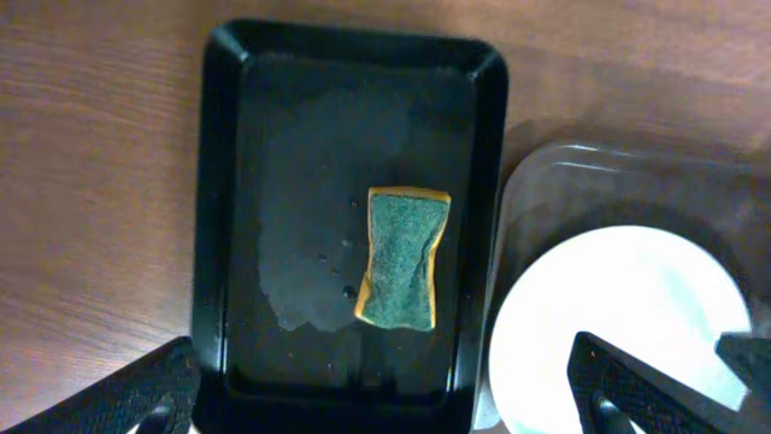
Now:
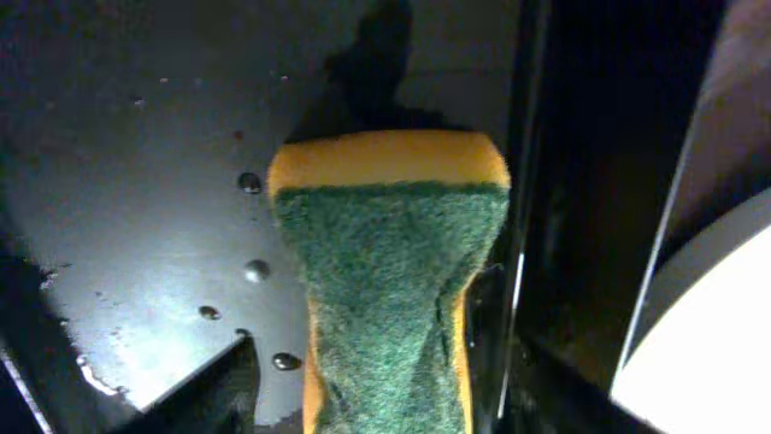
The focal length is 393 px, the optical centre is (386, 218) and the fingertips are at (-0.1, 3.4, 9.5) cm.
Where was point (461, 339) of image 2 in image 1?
[432, 271]
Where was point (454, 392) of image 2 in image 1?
[427, 290]
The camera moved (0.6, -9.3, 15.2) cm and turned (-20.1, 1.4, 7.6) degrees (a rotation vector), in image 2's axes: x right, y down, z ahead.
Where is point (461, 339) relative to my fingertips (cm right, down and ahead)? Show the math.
Same point in image 1: (432, 271)
Lens distortion: small
Corrected for the turn = (432, 271) rotated by (20.1, -1.4, -7.6) degrees = (420, 126)
Disparity in y = 126 − 339 = -213 px
Pixels from centre = 126 − 218 = -92 px
Depth = (focal length × move down − pixels from centre × move ahead) ÷ disparity = (393 × (-9.3) − (-92) × 15.2) ÷ (-213) = (-3654.9 − (-1398.4)) ÷ (-213) = -2256.5 ÷ (-213) = 10.6 cm
Right of the camera = (x − centre x) × depth ÷ focal length = (461 − 386) × 10.6 ÷ 393 = 2.0 cm
Down from the camera = (y − centre y) × depth ÷ focal length = (339 − 218) × 10.6 ÷ 393 = 3.3 cm
Offset = (right, down, depth) − fingertips = (2.0, 3.3, 10.6) − (-0.1, 3.4, 9.5) = (2.1, -0.1, 1.1) cm
Between the fingers? maybe
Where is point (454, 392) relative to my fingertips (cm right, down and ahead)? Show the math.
Same point in image 1: (427, 290)
Lens distortion: small
Corrected for the turn = (427, 290) rotated by (20.1, -1.4, -7.6) degrees = (417, 146)
Disparity in y = 146 − 392 = -246 px
Pixels from centre = 146 − 218 = -72 px
Depth = (focal length × move down − pixels from centre × move ahead) ÷ disparity = (393 × (-9.3) − (-72) × 15.2) ÷ (-246) = (-3654.9 − (-1094.4)) ÷ (-246) = -2560.5 ÷ (-246) = 10.4 cm
Right of the camera = (x − centre x) × depth ÷ focal length = (454 − 386) × 10.4 ÷ 393 = 1.8 cm
Down from the camera = (y − centre y) × depth ÷ focal length = (392 − 218) × 10.4 ÷ 393 = 4.6 cm
Offset = (right, down, depth) − fingertips = (1.8, 4.6, 10.4) − (-0.1, 3.4, 9.5) = (1.9, 1.2, 0.9) cm
Between the fingers? maybe
